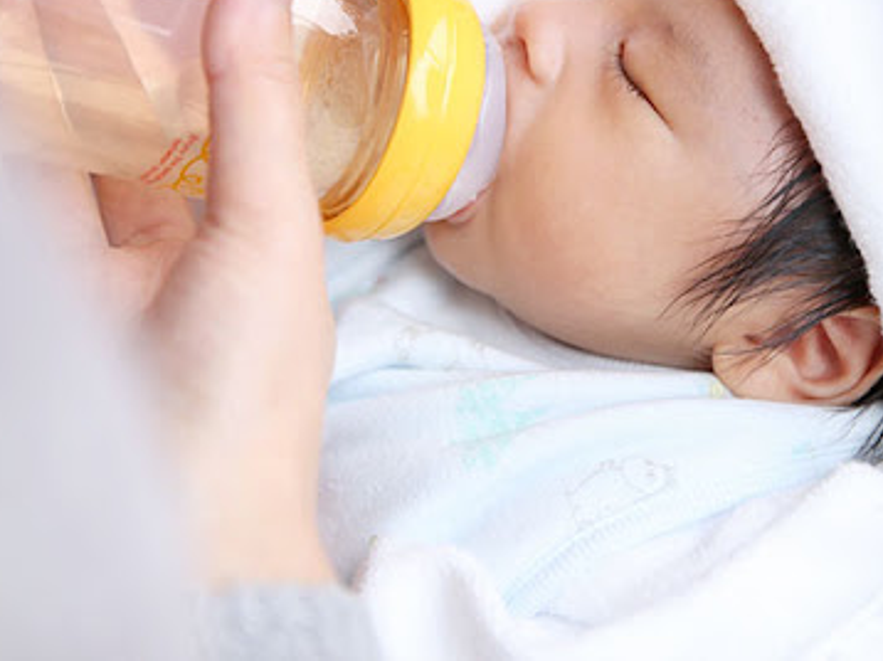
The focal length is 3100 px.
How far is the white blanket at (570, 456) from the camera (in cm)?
71.7
